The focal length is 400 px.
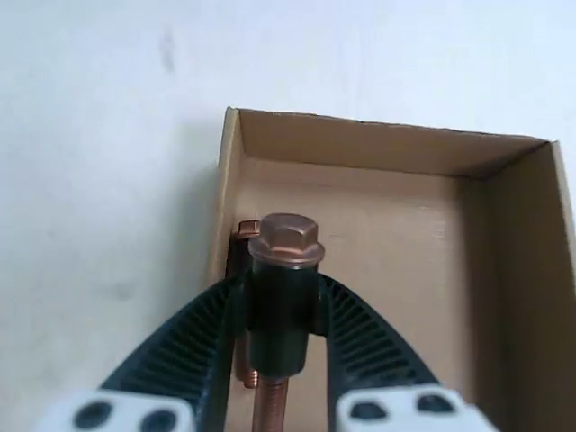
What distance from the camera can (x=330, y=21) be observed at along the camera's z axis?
258mm

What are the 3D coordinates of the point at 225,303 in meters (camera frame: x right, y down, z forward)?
(-0.019, 0.024, 0.110)

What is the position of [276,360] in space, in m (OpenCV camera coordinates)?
(-0.006, 0.043, 0.121)

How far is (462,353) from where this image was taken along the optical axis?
0.204m

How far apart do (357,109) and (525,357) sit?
6.16 inches

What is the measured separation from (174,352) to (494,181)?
0.634 feet

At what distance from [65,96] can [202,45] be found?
0.082m

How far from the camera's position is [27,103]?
0.222 meters

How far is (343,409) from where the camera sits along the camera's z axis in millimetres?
73

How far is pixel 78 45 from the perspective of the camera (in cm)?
23.6

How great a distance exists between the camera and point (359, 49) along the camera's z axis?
254 mm

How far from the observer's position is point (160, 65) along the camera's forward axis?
0.778 ft

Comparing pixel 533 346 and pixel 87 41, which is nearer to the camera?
pixel 533 346

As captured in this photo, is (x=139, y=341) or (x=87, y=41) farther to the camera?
(x=87, y=41)

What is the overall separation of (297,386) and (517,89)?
0.222 m

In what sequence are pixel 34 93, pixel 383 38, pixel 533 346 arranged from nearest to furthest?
pixel 533 346
pixel 34 93
pixel 383 38

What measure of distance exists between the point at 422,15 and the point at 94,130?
8.48 inches

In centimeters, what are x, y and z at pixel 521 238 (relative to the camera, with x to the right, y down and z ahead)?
(11.0, 1.1, 20.0)

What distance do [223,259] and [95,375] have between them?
0.082 m

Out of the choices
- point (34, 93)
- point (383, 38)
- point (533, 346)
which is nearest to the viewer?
point (533, 346)

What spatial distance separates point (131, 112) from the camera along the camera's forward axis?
0.743 feet

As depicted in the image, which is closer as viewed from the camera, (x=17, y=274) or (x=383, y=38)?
(x=17, y=274)

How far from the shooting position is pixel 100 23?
0.242 meters
